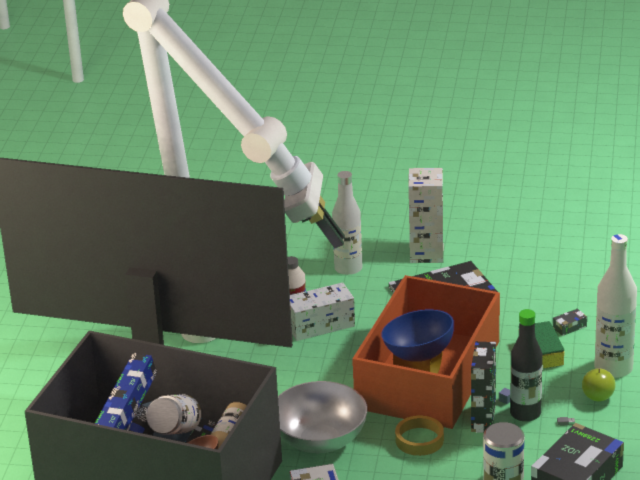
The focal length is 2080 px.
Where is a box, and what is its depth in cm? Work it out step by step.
Location: (426, 215)
Opposite edges: (425, 168), (425, 262)
Size in pixels = 262 − 168 = 94 px
Physical size ≈ 20.6 cm
Depth = focal length × physical size / size in pixels = 2080 × 20.6 / 94 = 455.8 cm
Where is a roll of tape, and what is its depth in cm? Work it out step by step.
Location: (419, 447)
Opposite edges: (395, 436), (443, 436)
Size in pixels = 443 − 395 = 48 px
Physical size ≈ 9.0 cm
Depth = focal length × physical size / size in pixels = 2080 × 9.0 / 48 = 390.0 cm
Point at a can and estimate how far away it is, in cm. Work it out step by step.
Location: (503, 452)
Opposite edges: (483, 451), (523, 451)
Size in pixels = 523 − 483 = 40 px
Physical size ≈ 7.2 cm
Depth = focal length × physical size / size in pixels = 2080 × 7.2 / 40 = 374.4 cm
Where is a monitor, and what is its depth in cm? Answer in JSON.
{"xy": [146, 251], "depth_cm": 395.1}
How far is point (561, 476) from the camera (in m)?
3.75
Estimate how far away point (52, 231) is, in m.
3.98
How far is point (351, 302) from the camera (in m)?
4.24
